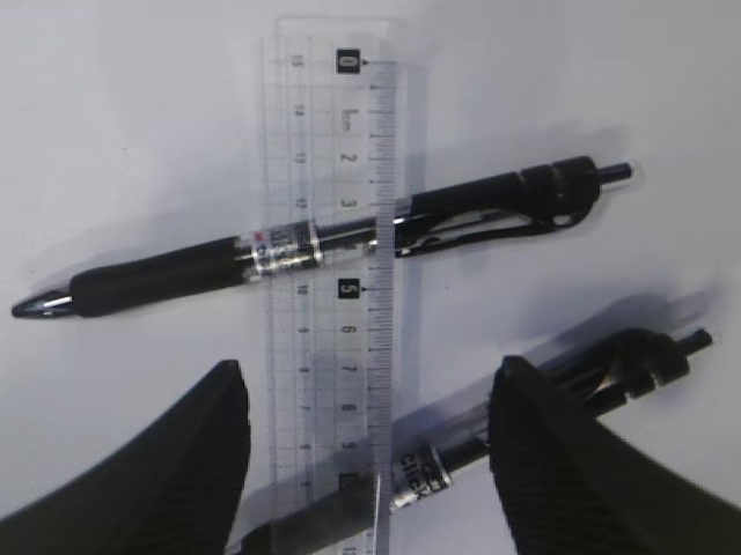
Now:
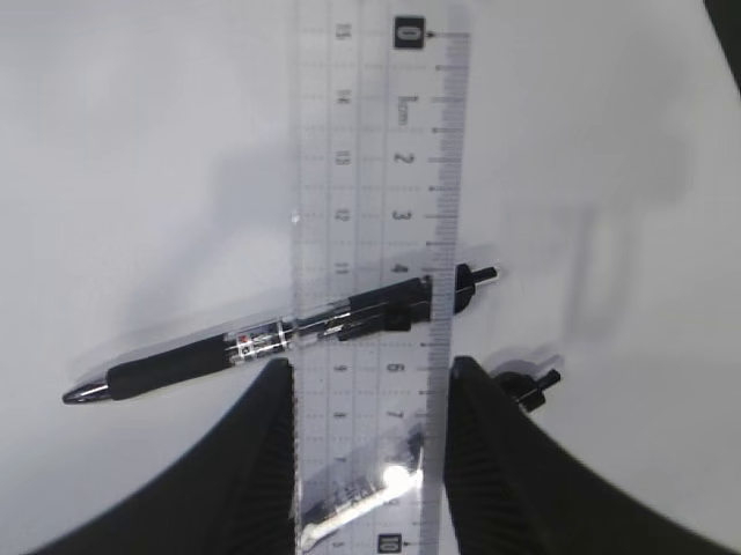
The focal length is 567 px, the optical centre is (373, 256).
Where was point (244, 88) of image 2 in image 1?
out of view
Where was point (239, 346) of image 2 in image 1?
[254, 255]
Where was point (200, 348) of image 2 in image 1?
[201, 254]
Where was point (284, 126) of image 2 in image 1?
out of view
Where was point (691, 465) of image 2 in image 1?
out of view
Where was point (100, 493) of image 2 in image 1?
[70, 433]
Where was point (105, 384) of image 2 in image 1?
[69, 295]
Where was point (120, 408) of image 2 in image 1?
[98, 325]
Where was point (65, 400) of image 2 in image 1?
[16, 313]
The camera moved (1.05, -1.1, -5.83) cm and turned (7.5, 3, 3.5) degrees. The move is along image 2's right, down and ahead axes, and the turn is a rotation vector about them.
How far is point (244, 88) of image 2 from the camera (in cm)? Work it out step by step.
In image 1: out of view, so can't triangulate
Depth by eye ~ 18.8 cm
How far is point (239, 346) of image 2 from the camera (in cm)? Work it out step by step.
In image 1: (254, 255)
Lens distortion: small
Corrected for the turn = (254, 255) rotated by (-7.5, -3, -3.5) degrees = (224, 338)
Shift in x = 224 - 239 = -15 px
Pixels from centre = 224 - 373 = -149 px
Depth = (focal length * move right - pixels from centre * move ahead) / shift = (567 * 1.05 - (-149) * (-5.83)) / (-15) = (595.35 - 868.67) / (-15) = -273.32 / (-15) = 18.2 cm
